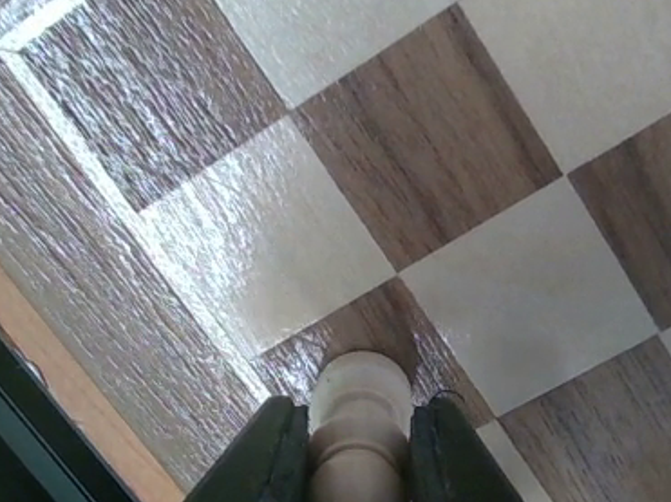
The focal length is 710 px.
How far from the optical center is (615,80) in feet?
0.33

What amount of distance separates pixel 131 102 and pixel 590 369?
0.09 metres

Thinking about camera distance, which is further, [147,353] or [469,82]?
[147,353]

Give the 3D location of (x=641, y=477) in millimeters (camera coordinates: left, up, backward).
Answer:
(-52, -38, -121)

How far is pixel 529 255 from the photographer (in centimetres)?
11.0

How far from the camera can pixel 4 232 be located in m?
0.12

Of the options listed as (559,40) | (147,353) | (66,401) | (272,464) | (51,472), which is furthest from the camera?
(51,472)

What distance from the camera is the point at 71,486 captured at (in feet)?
0.62

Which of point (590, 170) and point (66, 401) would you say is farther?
point (66, 401)

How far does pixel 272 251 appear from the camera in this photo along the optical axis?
11.4 cm

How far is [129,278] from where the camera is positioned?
0.389ft

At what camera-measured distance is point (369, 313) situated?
0.12 metres

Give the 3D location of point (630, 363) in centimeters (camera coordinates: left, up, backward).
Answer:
(-4.8, -1.8, -11.5)

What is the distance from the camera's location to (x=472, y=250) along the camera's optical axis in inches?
4.36

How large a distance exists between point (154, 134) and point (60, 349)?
0.209 ft

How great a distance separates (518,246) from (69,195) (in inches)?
2.83

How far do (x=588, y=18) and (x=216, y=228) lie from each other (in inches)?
2.54

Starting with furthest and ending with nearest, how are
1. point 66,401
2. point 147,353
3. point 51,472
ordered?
point 51,472 → point 66,401 → point 147,353

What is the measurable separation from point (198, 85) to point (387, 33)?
0.03 m

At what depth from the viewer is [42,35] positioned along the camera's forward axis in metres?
0.11

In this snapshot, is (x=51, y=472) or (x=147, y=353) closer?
(x=147, y=353)

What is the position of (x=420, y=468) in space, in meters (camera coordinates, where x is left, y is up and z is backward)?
(-0.009, -0.022, -0.075)

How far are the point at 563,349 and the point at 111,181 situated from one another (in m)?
0.08
